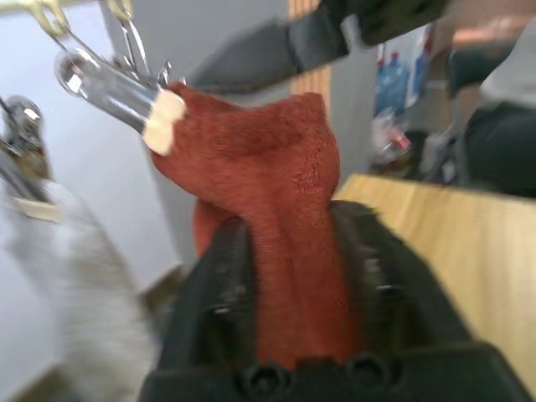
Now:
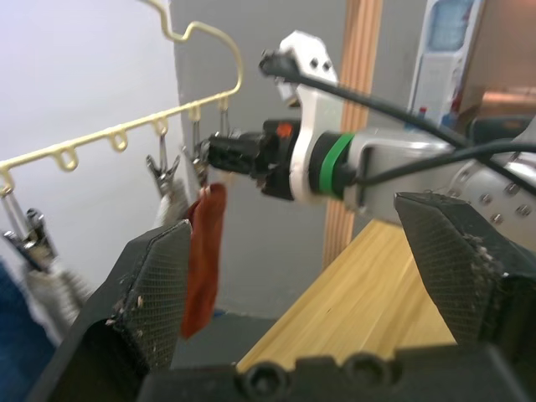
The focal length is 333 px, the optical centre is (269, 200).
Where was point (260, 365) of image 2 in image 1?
on the gripper
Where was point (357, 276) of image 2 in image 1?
hidden
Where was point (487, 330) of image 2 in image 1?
on the gripper
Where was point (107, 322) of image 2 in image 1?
on the gripper
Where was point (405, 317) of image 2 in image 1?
hidden
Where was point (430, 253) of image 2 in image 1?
on the gripper
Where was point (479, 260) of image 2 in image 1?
on the gripper
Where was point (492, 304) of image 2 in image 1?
on the gripper
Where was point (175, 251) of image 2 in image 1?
on the gripper
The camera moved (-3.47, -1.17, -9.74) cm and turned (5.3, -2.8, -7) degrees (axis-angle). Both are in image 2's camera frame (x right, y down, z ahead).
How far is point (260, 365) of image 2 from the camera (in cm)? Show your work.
Same point in image 1: it moves with the camera, so can't triangulate
Estimated depth ≈ 5.6 cm
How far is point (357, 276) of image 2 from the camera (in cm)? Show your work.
Same point in image 1: hidden, so can't triangulate
Estimated depth ≈ 46.0 cm
